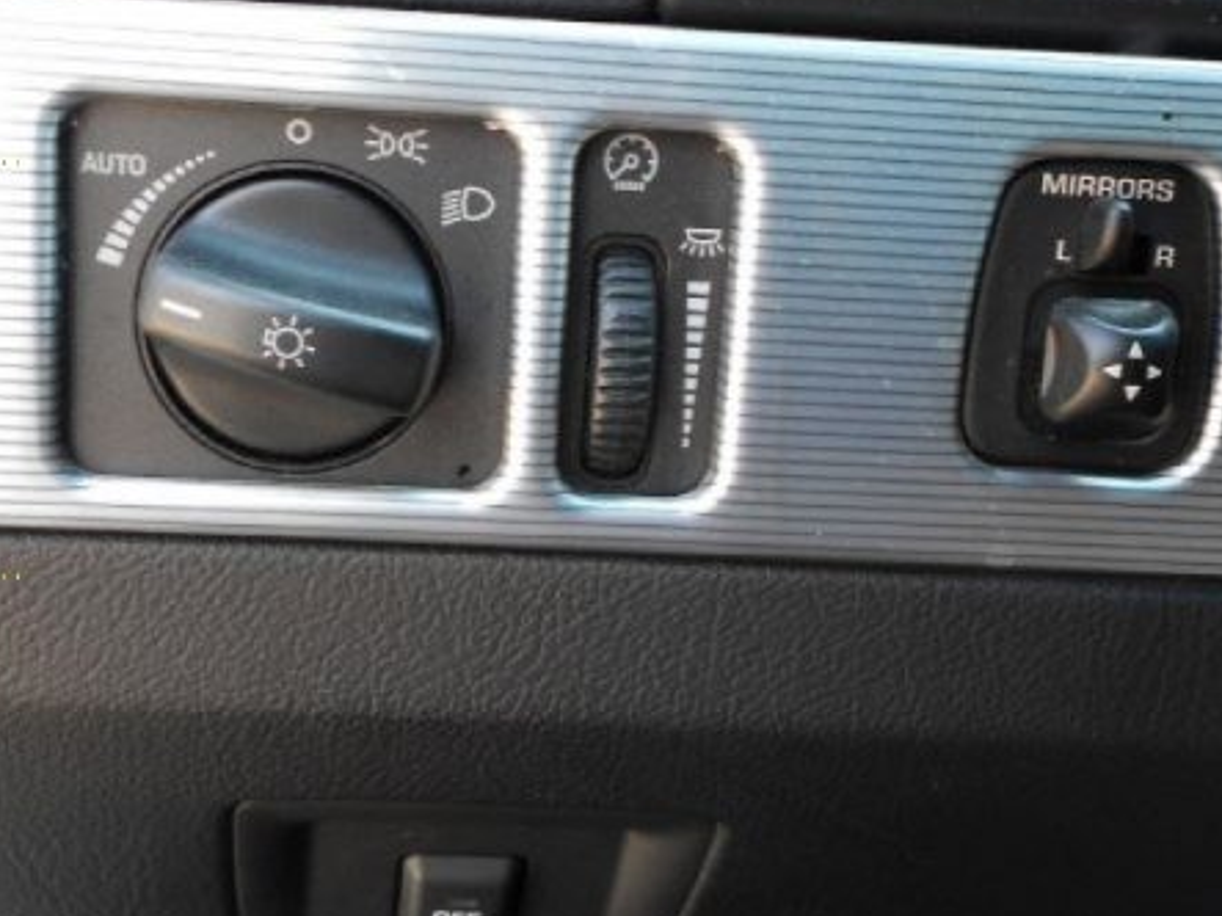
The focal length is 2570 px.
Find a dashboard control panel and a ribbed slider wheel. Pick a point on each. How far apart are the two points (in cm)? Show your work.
Dashboard control panel: pixel (379, 296), depth: about 54.5 cm
Ribbed slider wheel: pixel (622, 365), depth: about 55.9 cm
Difference in the image plane: about 5.4 cm
Depth difference = 55.9 - 54.5 = 1.4 cm
Total distance = sqrt(difference in the image plane^2 + depth difference^2) = sqrt(5.4^2 + 1.4^2) = 5.6 cm
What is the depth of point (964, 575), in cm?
58.9
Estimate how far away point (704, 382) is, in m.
0.566
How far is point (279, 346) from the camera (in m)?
0.540
